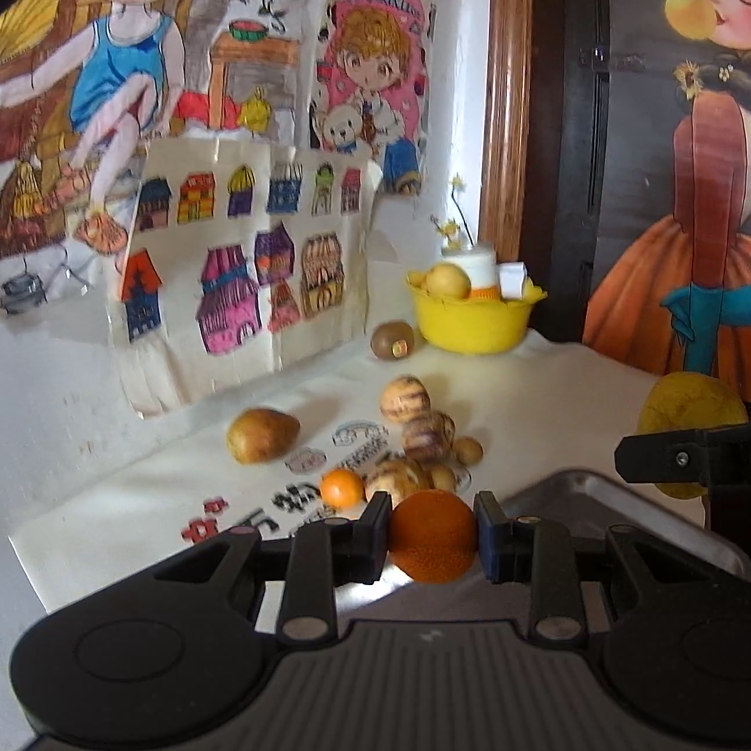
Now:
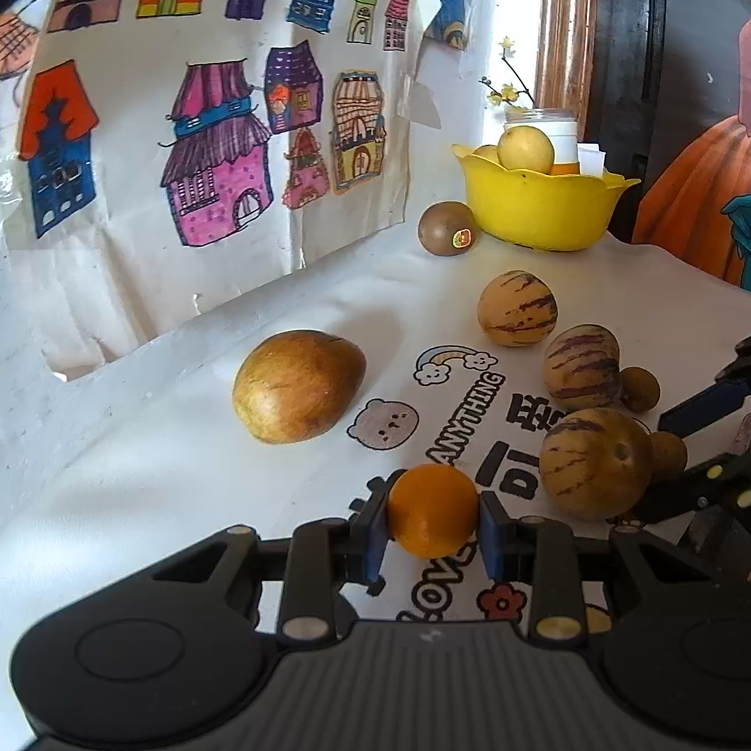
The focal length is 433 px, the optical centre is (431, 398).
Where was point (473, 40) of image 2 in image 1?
[427, 183]
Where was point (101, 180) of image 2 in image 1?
[163, 315]
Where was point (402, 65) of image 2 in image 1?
[357, 221]
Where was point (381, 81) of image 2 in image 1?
[339, 237]
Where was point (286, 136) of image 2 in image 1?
[268, 288]
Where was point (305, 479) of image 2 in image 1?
[257, 482]
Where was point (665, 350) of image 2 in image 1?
[523, 428]
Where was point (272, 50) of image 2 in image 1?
[258, 235]
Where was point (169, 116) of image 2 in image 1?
[199, 280]
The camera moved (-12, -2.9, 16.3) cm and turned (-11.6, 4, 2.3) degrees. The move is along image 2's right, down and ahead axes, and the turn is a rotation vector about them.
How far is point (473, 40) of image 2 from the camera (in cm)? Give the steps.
In image 1: (427, 183)
Lens distortion: too large to triangulate
Estimated depth ≈ 40.1 cm
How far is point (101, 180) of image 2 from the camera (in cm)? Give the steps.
In image 1: (163, 315)
Lens distortion: too large to triangulate
Estimated depth ≈ 14.3 cm
